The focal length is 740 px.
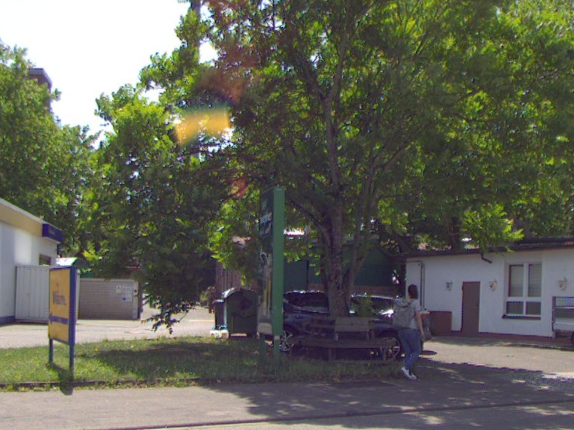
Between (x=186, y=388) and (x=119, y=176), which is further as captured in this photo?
(x=119, y=176)

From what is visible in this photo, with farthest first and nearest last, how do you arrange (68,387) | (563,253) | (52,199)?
(52,199) > (563,253) > (68,387)

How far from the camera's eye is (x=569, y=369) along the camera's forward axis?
16.1 meters

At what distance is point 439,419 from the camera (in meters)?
9.32

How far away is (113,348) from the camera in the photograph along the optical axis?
14.1 meters

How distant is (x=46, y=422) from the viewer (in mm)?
8055

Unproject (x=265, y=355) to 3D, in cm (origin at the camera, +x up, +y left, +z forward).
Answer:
(-265, 43, 1436)

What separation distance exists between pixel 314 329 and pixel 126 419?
855cm

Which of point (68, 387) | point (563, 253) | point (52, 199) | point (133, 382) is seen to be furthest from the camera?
point (52, 199)

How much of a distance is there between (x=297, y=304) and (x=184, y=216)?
5230 millimetres

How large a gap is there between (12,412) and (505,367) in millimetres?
10548

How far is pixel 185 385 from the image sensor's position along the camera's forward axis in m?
11.1

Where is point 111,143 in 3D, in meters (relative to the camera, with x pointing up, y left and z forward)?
(1.47, 3.81, 16.14)

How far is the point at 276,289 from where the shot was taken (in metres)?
13.3

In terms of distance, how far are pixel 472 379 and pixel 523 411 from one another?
3328mm

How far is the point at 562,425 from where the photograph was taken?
8.97 meters

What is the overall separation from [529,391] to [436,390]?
158cm

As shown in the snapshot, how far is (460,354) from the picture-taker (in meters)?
18.3

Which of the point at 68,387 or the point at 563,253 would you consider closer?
the point at 68,387

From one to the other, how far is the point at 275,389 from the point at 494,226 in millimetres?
8376

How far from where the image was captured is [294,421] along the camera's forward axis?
8.59 metres

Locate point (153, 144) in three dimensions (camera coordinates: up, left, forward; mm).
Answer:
(1339, 2701, 15052)

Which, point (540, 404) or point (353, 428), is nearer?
point (353, 428)
